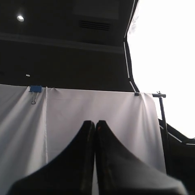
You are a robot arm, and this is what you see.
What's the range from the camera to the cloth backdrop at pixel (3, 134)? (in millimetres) 817 mm
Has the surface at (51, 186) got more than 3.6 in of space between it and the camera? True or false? false
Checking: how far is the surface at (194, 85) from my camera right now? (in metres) 0.867 m
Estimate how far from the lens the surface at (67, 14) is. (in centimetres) 300.0 cm
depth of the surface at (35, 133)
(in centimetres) 82.8 cm
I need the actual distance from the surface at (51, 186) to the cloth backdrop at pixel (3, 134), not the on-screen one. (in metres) 0.858 m
